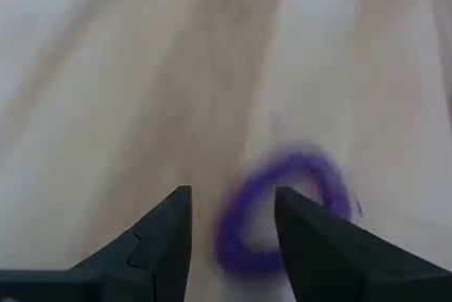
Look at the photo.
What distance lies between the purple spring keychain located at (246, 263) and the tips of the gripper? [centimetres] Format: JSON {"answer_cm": 2.7}
